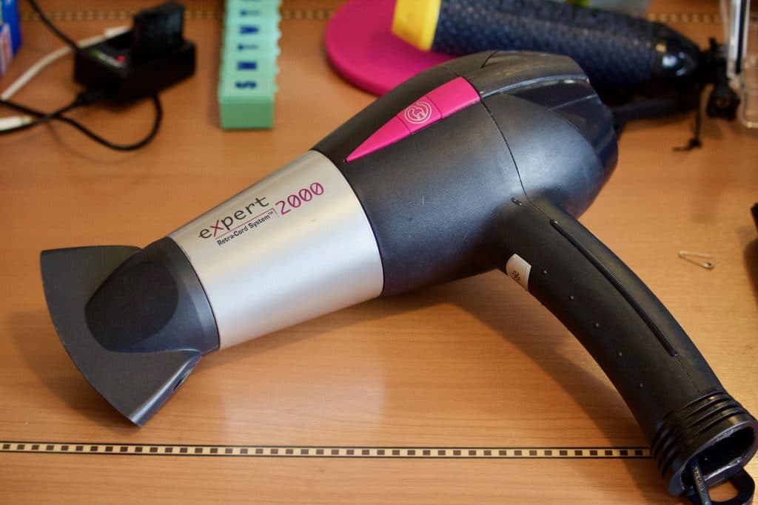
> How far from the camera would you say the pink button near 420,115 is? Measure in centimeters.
The distance between the lens and the pink button near 420,115 is 62.0 cm.
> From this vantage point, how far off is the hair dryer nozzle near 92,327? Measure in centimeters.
From the viewpoint of this photo, the hair dryer nozzle near 92,327 is 58.3 cm away.
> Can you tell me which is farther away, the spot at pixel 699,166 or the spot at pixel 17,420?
Comparing the spot at pixel 699,166 with the spot at pixel 17,420, the object at greater depth is the spot at pixel 699,166.
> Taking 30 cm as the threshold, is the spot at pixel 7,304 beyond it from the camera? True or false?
true
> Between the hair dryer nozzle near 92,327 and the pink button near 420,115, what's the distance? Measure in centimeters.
The pink button near 420,115 lies at a distance from the hair dryer nozzle near 92,327 of about 16.9 cm.
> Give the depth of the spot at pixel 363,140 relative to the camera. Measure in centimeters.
From the viewpoint of this photo, the spot at pixel 363,140 is 61.7 cm away.
